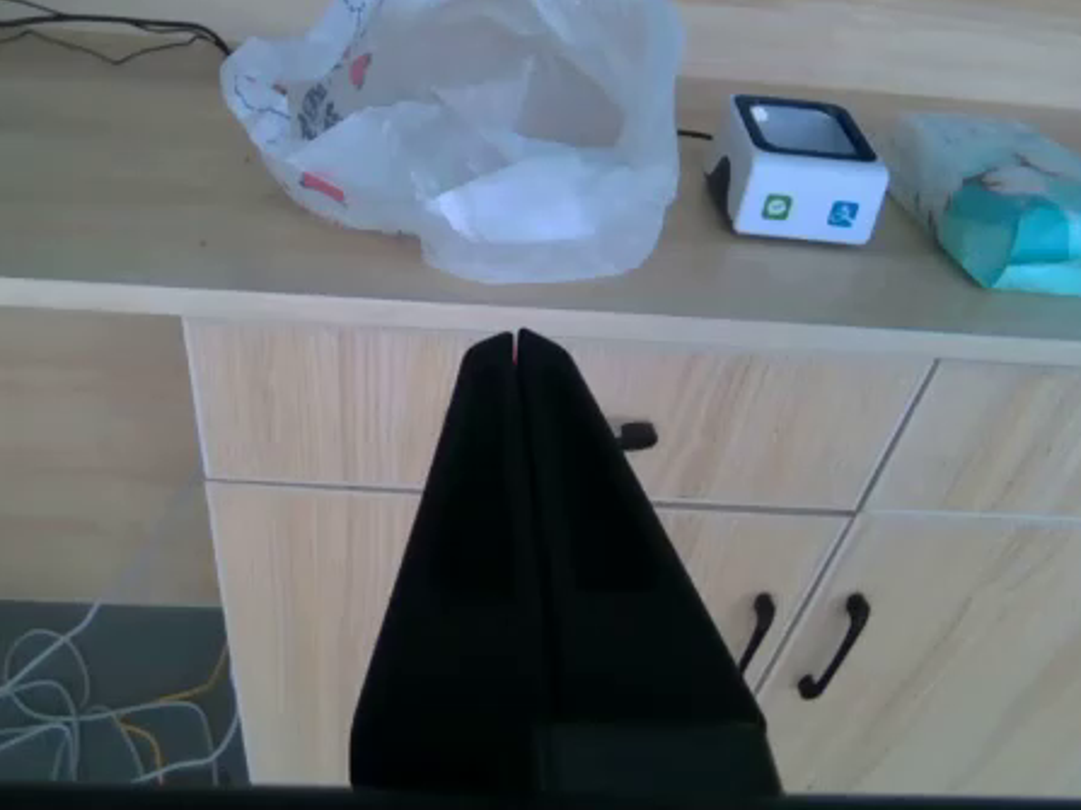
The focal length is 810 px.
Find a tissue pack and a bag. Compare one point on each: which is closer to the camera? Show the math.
Tissue pack: at (1036, 221), depth ≈ 49.3 cm
Bag: at (455, 119), depth ≈ 39.2 cm
Comparison: 39.2 < 49.3
Closer: bag
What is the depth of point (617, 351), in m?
0.471
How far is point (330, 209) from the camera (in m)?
0.451
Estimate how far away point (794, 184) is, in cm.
52.4
